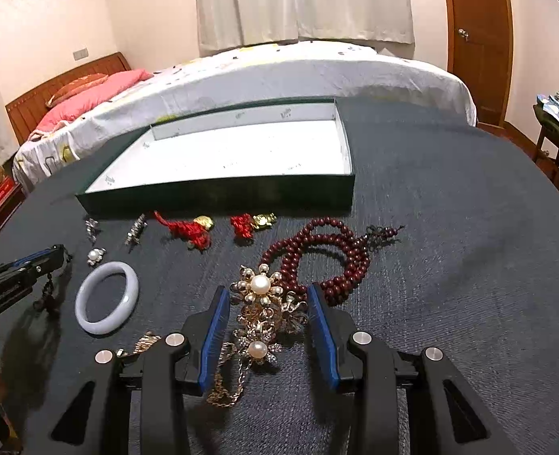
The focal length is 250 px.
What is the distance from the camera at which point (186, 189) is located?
208 millimetres

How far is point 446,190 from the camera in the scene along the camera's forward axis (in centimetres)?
20.4

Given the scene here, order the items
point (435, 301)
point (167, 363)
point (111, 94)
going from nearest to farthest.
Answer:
point (167, 363)
point (435, 301)
point (111, 94)

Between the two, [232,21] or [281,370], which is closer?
[281,370]

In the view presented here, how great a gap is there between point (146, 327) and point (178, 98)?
626mm

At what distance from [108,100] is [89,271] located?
139.8cm

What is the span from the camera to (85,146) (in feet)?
2.189

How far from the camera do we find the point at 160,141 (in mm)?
390

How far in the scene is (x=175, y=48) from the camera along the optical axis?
1579 millimetres

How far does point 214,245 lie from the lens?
7.60 inches

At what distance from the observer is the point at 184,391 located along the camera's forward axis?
0.059 meters

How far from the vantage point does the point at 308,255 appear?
17.3 centimetres

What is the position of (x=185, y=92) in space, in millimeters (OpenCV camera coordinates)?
(-249, -366, 559)

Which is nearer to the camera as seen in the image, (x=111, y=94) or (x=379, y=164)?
(x=379, y=164)

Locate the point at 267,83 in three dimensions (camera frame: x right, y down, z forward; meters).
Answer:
(-0.027, -0.345, 0.523)

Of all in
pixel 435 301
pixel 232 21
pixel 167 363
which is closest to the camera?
pixel 167 363

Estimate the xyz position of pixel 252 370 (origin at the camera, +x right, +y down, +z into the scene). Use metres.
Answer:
(-0.014, 0.079, 0.120)

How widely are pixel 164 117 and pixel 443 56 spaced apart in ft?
7.120

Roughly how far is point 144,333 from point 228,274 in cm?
7.4

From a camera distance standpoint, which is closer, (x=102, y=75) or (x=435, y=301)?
(x=435, y=301)

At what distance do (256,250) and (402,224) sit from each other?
0.118m

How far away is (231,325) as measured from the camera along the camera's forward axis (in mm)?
141

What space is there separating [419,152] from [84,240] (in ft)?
1.361
